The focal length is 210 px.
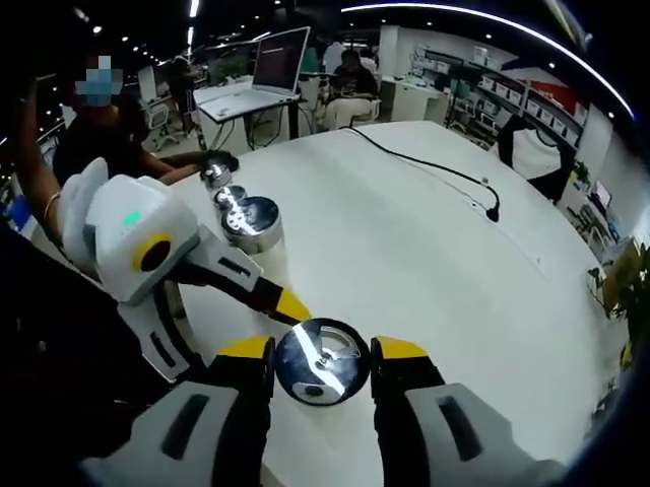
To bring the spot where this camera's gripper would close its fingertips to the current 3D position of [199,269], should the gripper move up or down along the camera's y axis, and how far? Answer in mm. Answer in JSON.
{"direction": "up", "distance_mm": 36}

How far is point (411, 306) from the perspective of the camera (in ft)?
0.828

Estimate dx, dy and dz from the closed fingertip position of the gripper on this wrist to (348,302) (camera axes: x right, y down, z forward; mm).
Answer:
(21, 20, 129)

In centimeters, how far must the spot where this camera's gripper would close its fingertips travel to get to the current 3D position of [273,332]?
13.1

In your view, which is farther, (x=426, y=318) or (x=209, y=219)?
(x=209, y=219)

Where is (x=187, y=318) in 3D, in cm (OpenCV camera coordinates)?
(-17.9, 10.1, 22.9)

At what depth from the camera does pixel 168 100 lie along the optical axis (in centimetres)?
235.6

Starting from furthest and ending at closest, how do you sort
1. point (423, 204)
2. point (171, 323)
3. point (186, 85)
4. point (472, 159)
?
point (186, 85), point (472, 159), point (423, 204), point (171, 323)

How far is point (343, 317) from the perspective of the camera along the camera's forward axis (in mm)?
244

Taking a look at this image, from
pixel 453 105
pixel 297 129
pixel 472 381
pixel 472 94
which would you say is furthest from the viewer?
pixel 472 94

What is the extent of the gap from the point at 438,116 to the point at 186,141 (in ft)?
14.061

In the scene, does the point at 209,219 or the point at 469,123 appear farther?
the point at 469,123

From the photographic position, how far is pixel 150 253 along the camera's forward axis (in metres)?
0.078

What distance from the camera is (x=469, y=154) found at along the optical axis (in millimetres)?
639

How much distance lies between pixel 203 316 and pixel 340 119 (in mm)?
2018

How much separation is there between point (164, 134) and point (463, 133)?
219.54 inches

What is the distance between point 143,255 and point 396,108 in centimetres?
369.2

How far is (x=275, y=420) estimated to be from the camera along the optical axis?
0.159 metres

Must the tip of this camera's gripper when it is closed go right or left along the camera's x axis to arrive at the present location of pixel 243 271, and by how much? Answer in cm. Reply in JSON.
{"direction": "left", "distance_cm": 7.3}

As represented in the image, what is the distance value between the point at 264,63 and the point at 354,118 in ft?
4.862

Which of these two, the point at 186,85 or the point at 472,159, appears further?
the point at 186,85

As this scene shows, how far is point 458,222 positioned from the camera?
36.5cm

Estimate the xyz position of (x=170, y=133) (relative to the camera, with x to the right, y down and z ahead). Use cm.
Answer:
(-263.7, -188.8, 263.1)

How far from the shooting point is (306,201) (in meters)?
0.384

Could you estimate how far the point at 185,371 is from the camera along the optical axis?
0.104 meters

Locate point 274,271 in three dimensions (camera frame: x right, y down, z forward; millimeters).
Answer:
(-48, 29, 209)

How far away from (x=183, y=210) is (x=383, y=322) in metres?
0.236
